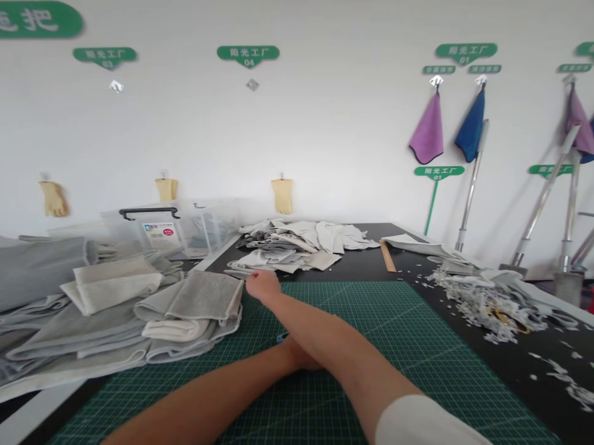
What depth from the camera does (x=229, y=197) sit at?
4.075 ft

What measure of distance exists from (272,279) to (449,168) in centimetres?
145.6

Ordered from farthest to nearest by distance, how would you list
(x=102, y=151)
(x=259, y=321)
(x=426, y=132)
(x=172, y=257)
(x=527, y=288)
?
(x=102, y=151) → (x=426, y=132) → (x=172, y=257) → (x=527, y=288) → (x=259, y=321)

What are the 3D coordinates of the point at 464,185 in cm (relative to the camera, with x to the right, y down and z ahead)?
(114.3, -33.0, 123.7)

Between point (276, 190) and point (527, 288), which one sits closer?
point (527, 288)

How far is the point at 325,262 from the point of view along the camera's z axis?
706mm

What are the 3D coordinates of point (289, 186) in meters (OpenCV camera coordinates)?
(-0.051, -0.313, 1.265)

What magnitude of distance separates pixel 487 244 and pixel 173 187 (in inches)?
93.25

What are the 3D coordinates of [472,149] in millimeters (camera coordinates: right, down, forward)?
(1077, -592, 1106)

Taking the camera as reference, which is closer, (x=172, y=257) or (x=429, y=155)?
(x=172, y=257)

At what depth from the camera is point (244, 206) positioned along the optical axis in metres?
1.269

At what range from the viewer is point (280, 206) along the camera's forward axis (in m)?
1.320

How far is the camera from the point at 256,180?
4.025 feet

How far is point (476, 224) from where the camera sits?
132.9 centimetres

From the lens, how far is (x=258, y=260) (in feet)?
2.226

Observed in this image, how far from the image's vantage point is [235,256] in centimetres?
92.6

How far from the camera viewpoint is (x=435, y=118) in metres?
1.038

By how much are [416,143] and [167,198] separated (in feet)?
5.521

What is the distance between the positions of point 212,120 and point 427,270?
1424mm

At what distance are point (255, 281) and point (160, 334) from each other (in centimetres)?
20.6

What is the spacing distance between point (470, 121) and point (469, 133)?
0.089m

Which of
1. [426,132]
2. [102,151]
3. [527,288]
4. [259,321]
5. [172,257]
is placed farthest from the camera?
[102,151]

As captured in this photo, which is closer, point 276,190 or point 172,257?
point 172,257
